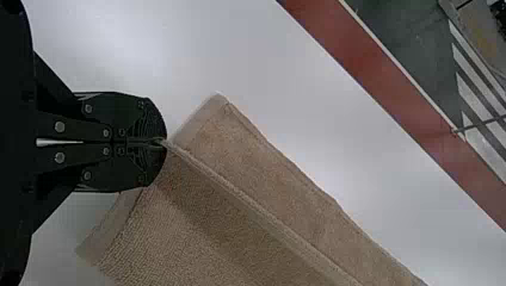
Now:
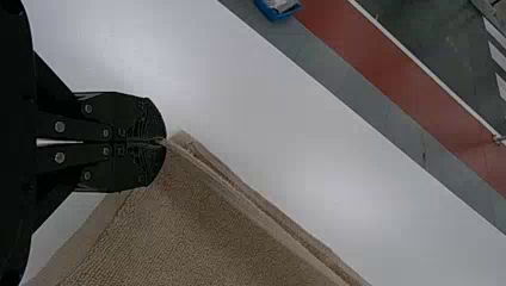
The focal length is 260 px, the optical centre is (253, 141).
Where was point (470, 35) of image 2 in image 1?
[437, 36]
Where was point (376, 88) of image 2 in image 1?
[354, 79]
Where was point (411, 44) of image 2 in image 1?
[386, 40]
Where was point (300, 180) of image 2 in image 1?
[315, 126]
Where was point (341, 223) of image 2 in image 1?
[345, 162]
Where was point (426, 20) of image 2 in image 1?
[400, 19]
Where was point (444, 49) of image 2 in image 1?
[414, 47]
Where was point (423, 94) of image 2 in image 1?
[394, 87]
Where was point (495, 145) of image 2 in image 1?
[452, 137]
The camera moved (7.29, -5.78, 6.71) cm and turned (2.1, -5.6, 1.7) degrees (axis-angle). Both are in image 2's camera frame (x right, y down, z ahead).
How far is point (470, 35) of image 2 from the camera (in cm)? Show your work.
In image 1: (437, 36)
Lens distortion: small
Without the rotation = (437, 36) rotated by (-2.1, 5.6, -1.7) degrees = (471, 33)
Disparity in y = 33 − 35 = -2 px, too small to triangulate
Depth by eye ≈ 394.8 cm
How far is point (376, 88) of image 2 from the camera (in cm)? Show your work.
In image 1: (354, 79)
Lens distortion: small
Without the rotation = (354, 79) rotated by (-2.1, 5.6, -1.7) degrees = (382, 83)
Disparity in x = 382 − 376 = 6 px, too small to triangulate
Depth by eye ≈ 203.0 cm
